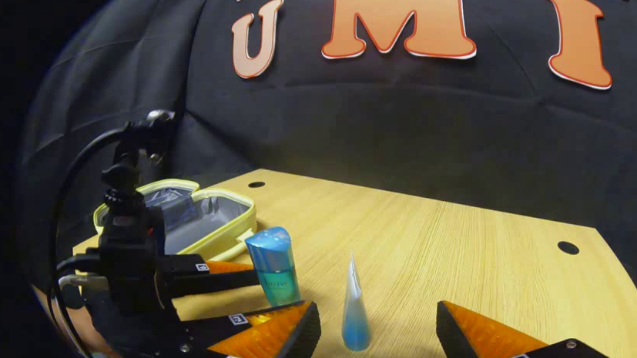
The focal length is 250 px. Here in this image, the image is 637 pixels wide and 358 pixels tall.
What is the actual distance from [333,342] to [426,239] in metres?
0.282

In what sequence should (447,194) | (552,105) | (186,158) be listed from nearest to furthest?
(552,105) < (447,194) < (186,158)

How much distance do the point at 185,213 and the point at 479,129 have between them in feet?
2.244

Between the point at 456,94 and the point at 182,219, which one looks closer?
the point at 456,94

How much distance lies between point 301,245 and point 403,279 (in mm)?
199

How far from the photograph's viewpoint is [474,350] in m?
0.066

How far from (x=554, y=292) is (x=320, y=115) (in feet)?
2.261

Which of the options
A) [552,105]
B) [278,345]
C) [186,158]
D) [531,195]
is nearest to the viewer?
[278,345]

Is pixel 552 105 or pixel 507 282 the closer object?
pixel 507 282

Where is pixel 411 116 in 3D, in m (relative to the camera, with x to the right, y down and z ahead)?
(0.201, -0.163, 0.512)

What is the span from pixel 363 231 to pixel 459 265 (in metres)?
0.202

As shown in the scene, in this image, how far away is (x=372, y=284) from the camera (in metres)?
0.324

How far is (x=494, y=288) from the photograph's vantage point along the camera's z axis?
25.9cm

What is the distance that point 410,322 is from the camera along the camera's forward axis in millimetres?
241

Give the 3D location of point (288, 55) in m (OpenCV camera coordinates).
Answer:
(-0.108, -0.402, 0.635)

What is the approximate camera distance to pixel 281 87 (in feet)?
2.270

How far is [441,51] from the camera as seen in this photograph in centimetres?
40.3

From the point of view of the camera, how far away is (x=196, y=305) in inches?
11.67

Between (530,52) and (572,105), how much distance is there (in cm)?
15.1

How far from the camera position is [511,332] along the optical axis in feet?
0.227

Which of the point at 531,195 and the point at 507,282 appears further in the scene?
the point at 531,195

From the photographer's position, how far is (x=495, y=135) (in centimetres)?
41.3

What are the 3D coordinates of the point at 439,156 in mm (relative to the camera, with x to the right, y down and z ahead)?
(272, -63, 516)
